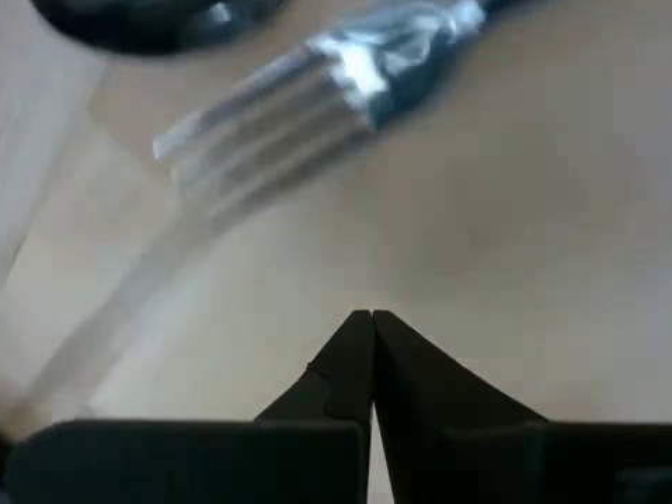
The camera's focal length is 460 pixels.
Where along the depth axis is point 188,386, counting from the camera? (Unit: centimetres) 13.2 centimetres
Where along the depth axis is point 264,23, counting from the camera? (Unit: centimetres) 8.6 centimetres
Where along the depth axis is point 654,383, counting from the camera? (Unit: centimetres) 10.4 centimetres
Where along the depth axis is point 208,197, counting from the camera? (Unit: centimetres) 10.5 centimetres
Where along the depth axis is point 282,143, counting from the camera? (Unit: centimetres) 9.4 centimetres
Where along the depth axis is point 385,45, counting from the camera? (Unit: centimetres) 8.2 centimetres
